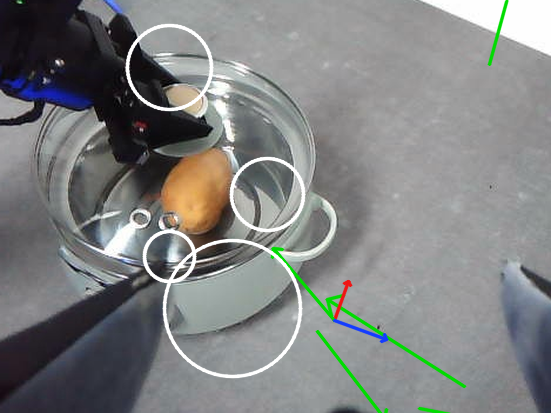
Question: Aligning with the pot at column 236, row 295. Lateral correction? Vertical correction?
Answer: 0.089 meters left, then 0.200 meters down.

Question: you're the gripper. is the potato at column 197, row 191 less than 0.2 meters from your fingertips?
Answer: No.

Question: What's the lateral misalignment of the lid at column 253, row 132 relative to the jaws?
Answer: 0.088 meters left.

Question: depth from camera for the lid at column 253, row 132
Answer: 0.552 meters.

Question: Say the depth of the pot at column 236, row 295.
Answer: 0.469 meters.

